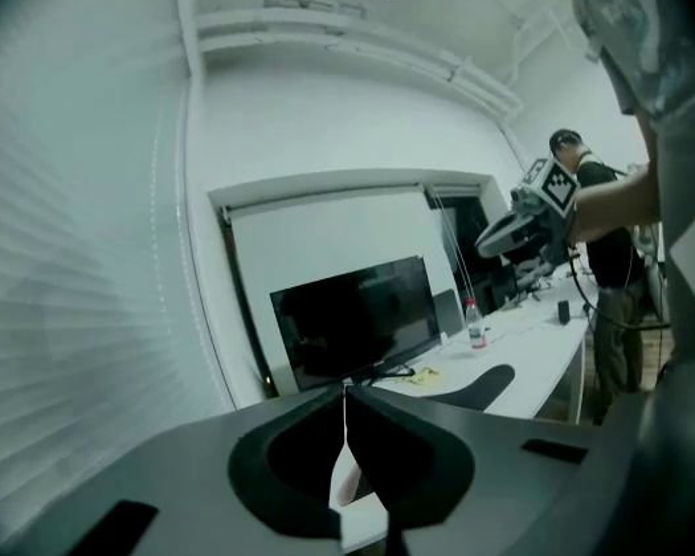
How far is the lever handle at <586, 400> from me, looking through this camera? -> I don't see a lever handle.
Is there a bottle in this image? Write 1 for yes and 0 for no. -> 1
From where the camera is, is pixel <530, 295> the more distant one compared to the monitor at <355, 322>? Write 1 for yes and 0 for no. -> 1
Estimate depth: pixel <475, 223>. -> Approximately 1663 millimetres.
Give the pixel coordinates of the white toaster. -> I can't spot any white toaster.
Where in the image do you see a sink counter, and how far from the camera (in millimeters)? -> I can't find the sink counter in this picture.
